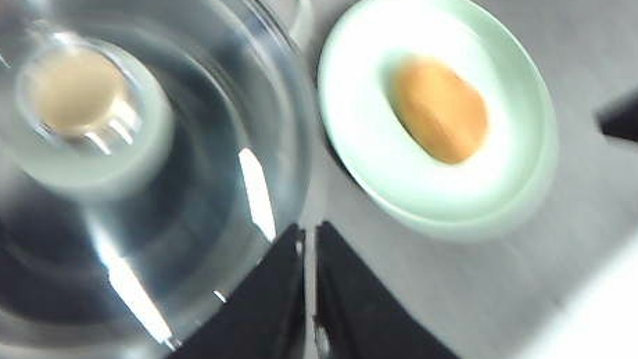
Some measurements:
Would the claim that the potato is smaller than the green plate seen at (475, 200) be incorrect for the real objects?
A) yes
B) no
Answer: B)
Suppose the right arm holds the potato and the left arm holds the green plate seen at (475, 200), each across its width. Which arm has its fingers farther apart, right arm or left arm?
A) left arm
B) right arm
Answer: A)
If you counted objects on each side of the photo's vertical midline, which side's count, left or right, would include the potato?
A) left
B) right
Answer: B)
